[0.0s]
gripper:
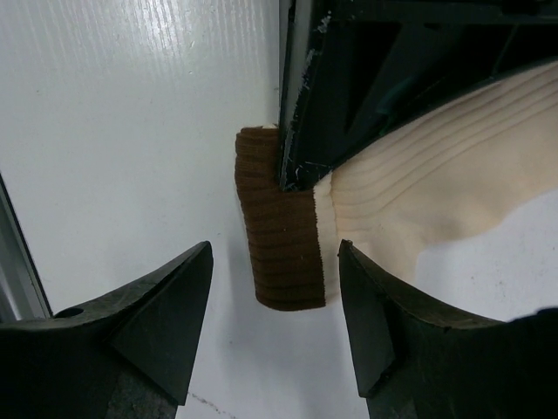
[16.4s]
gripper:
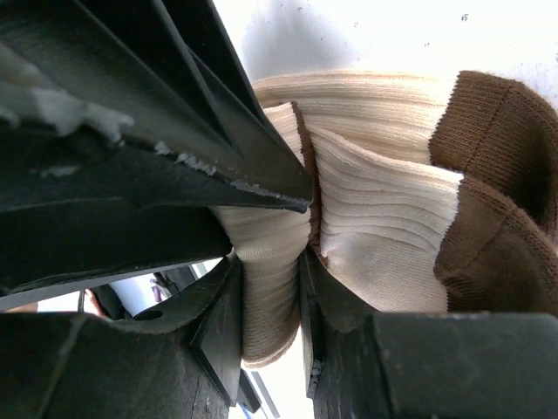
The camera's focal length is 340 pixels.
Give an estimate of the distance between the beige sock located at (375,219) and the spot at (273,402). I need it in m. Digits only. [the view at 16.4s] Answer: 0.281
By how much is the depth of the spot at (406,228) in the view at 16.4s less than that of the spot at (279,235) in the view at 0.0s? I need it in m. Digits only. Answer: 0.036
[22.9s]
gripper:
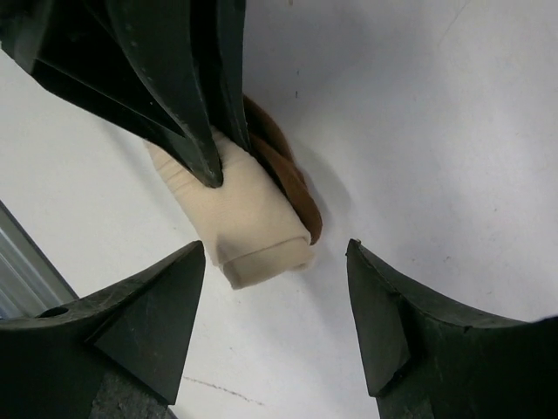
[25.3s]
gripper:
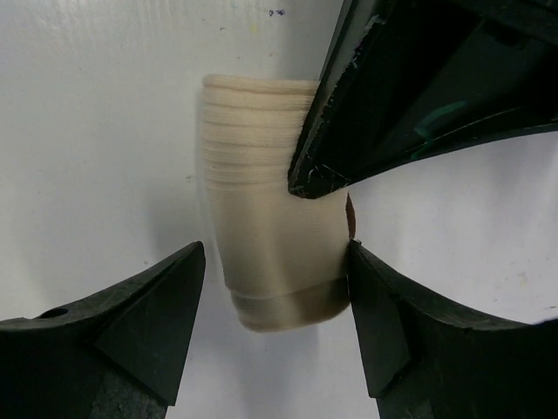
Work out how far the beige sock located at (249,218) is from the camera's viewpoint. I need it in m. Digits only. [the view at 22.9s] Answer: 0.147
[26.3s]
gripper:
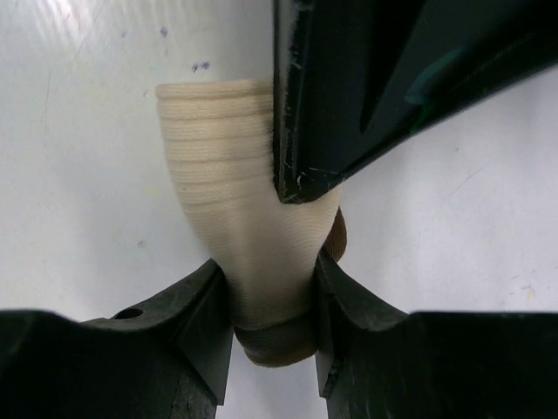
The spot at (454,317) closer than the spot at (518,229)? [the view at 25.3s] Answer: yep
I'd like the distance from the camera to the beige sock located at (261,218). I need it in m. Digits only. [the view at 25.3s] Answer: 0.128
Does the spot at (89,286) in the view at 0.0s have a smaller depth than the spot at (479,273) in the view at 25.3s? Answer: yep
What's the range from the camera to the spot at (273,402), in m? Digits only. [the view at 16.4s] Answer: 0.328
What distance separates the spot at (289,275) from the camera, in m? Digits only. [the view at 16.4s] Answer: 0.125
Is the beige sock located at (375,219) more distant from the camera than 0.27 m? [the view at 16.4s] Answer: nope
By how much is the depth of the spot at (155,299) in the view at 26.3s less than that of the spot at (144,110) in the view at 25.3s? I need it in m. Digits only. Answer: 0.046
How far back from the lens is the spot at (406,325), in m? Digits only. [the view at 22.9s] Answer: 0.074
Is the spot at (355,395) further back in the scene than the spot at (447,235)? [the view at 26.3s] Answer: nope
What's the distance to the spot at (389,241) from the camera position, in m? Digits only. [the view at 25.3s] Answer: 0.187
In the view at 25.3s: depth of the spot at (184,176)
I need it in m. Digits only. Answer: 0.147
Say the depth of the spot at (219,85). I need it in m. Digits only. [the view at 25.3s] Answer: 0.119
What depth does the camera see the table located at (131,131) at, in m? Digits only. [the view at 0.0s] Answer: 0.161
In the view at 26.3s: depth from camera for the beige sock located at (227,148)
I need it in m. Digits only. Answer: 0.097
